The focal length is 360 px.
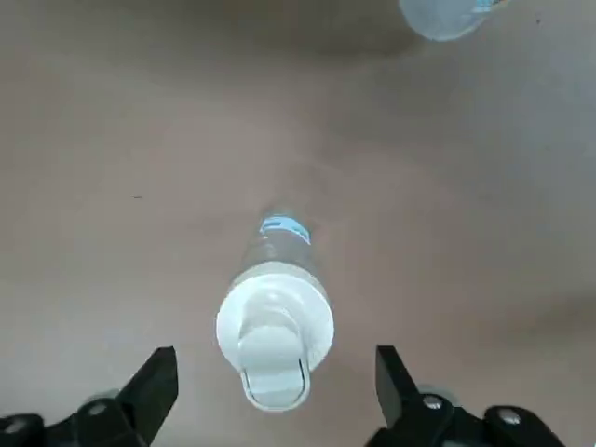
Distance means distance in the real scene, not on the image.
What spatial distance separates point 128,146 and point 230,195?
11.7 centimetres

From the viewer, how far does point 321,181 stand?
0.39 metres

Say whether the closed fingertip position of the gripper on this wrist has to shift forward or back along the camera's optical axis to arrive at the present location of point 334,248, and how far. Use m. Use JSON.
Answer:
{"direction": "forward", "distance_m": 0.247}

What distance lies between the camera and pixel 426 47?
1.192ft

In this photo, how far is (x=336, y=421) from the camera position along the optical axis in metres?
0.45

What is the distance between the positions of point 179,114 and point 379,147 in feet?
0.69

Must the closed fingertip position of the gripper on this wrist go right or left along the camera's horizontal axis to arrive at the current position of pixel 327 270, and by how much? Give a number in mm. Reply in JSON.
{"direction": "right", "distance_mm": 40}

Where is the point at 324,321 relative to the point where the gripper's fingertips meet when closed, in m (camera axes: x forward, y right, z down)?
(0.025, 0.021, -0.006)

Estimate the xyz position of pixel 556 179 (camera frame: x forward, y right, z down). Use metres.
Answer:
(0.394, 0.284, -0.051)

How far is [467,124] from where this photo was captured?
38.0cm

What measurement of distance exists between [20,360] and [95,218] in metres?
0.20

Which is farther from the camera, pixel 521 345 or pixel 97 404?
pixel 521 345

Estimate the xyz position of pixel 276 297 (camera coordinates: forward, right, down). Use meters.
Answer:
(0.170, -0.011, 0.034)

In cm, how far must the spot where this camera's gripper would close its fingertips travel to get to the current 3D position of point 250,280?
3.7

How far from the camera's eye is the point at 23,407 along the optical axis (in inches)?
16.95

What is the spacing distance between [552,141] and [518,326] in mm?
217

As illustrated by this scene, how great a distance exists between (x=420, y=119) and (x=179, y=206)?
27.2 cm

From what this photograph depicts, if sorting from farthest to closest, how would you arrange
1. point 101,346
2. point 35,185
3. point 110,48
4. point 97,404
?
1. point 101,346
2. point 35,185
3. point 110,48
4. point 97,404

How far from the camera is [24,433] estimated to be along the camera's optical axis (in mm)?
91

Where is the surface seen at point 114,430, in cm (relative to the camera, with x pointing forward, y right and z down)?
(8.8, -4.6, 5.1)

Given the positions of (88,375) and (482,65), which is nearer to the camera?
(482,65)

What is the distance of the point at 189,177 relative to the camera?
382 mm

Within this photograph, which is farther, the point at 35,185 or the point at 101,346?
the point at 101,346

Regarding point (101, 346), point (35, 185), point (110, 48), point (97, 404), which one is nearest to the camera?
point (97, 404)

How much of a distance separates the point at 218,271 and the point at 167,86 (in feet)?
0.66

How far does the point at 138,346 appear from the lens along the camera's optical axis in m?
0.42

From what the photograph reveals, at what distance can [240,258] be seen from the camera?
0.40m
